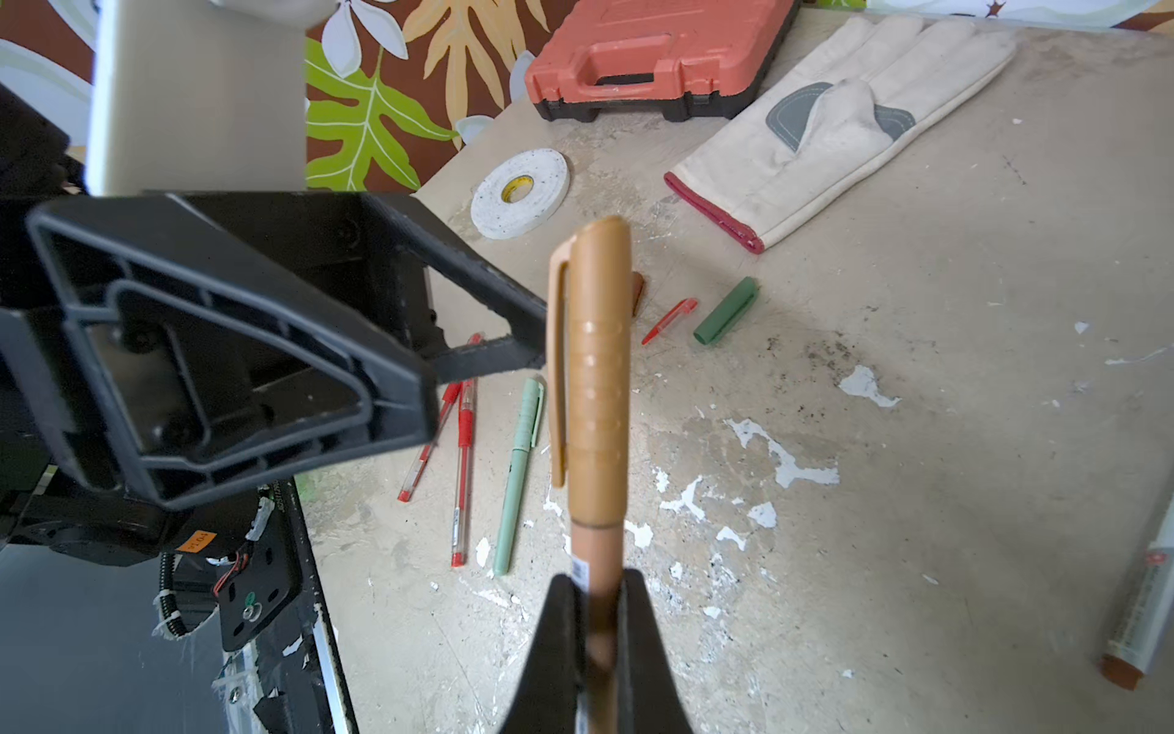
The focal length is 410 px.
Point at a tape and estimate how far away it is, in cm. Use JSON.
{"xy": [520, 194], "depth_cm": 47.0}
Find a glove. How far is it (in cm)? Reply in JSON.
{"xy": [886, 77], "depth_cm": 34.2}
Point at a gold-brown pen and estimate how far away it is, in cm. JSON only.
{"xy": [593, 258], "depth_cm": 7.9}
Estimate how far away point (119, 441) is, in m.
0.096
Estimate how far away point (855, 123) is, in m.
0.323
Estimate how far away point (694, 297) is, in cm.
32.8
